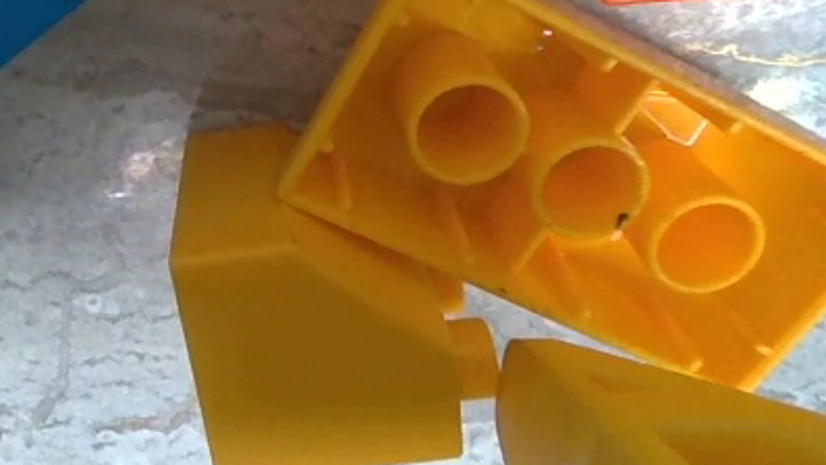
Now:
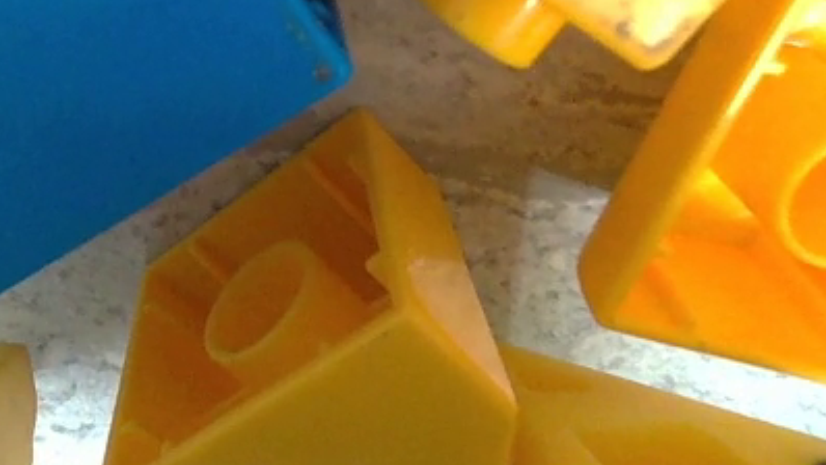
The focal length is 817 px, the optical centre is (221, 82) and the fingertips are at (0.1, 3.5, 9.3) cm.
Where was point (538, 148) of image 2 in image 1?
[319, 86]
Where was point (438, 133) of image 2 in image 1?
[242, 77]
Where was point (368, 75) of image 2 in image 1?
[180, 32]
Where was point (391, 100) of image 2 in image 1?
[202, 52]
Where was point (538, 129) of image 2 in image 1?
[318, 71]
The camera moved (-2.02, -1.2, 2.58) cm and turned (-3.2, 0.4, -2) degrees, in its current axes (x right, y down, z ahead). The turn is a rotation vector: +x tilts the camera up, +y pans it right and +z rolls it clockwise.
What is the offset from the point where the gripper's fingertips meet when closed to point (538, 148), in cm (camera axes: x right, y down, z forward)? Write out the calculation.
Match in image 1: (319, 86)
Lens distortion: small
With the camera's turn undone = (319, 86) rotated by (3.2, -0.4, 2) degrees = (314, 44)
Shift in x = 314 - 538 = -224 px
Pixels from centre = 314 - 221 = 93 px
Depth = (focal length * move right - pixels from centre * move ahead) / shift = (817 * (-2.02) - 93 * 2.58) / (-224) = (-1650.34 - 239.94) / (-224) = -1890.28 / (-224) = 8.4 cm
Right of the camera = (x - centre x) * depth / focal length = (538 - 221) * 8.4 / 817 = 3.3 cm
Down from the camera = (y - centre y) * depth / focal length = (148 - 82) * 8.4 / 817 = 0.7 cm
Offset = (right, down, depth) - fingertips = (3.3, 0.7, 8.4) - (0.1, 3.5, 9.3) = (3.2, -2.8, -0.9) cm
If I closed now, would that point be between the fingertips? no
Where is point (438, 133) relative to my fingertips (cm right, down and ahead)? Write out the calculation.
Match in image 1: (242, 77)
Lens distortion: small
With the camera's turn undone = (242, 77) rotated by (3.2, -0.4, 2) degrees = (237, 32)
Shift in x = 237 - 438 = -201 px
Pixels from centre = 237 - 221 = 16 px
Depth = (focal length * move right - pixels from centre * move ahead) / shift = (817 * (-2.02) - 16 * 2.58) / (-201) = (-1650.34 - 41.28) / (-201) = -1691.62 / (-201) = 8.4 cm
Right of the camera = (x - centre x) * depth / focal length = (438 - 221) * 8.4 / 817 = 2.2 cm
Down from the camera = (y - centre y) * depth / focal length = (133 - 82) * 8.4 / 817 = 0.5 cm
Offset = (right, down, depth) - fingertips = (2.2, 0.5, 8.4) - (0.1, 3.5, 9.3) = (2.1, -3.0, -0.9) cm
If I closed now, would that point be between the fingertips? no
